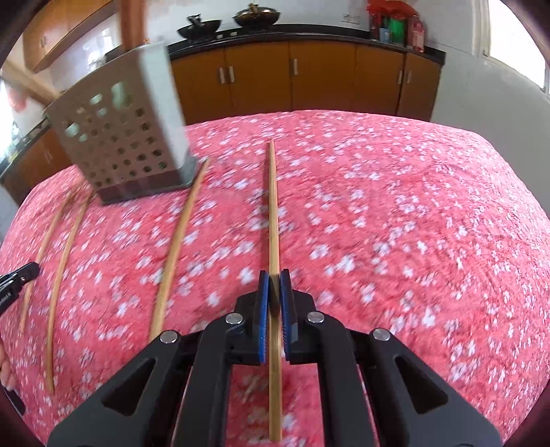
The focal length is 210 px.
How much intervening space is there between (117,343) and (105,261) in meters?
0.077

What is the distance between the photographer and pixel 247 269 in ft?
0.443

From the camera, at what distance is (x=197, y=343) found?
69 mm

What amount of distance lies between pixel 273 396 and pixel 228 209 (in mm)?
138

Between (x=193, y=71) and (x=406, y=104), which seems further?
(x=406, y=104)

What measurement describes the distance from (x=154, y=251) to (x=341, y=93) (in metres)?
1.427

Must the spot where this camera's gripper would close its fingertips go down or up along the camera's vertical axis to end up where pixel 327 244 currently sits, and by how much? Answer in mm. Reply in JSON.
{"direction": "up", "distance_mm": 22}

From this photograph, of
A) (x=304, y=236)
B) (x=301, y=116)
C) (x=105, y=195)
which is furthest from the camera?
(x=301, y=116)

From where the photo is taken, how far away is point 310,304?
0.295ft

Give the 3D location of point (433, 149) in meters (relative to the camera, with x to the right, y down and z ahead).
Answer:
(0.234, -0.110, 0.233)

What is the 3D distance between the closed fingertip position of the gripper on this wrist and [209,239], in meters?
0.060

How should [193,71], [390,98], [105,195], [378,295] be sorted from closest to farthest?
[378,295] < [105,195] < [193,71] < [390,98]

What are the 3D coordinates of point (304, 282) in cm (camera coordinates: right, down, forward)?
(1.8, 3.6, 12.7)

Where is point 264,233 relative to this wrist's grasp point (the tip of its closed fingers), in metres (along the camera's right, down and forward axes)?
(-0.009, -0.029, 0.024)

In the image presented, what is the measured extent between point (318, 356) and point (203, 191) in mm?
167

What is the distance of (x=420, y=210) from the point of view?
0.519 ft

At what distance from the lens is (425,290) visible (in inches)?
4.40

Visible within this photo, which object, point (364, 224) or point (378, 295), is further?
point (364, 224)

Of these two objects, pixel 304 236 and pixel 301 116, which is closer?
pixel 304 236

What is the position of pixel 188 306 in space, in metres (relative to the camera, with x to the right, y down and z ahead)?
(-0.054, 0.052, 0.120)

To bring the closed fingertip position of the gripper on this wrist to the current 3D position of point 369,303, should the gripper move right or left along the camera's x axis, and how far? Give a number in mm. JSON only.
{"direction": "right", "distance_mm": 57}

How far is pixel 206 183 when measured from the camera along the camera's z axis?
0.639 ft

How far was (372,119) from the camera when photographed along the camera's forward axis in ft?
0.934

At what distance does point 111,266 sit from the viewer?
0.450 feet

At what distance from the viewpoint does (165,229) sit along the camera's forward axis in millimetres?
160

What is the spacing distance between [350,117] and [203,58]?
1.142 m

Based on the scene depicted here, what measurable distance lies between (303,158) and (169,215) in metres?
0.142
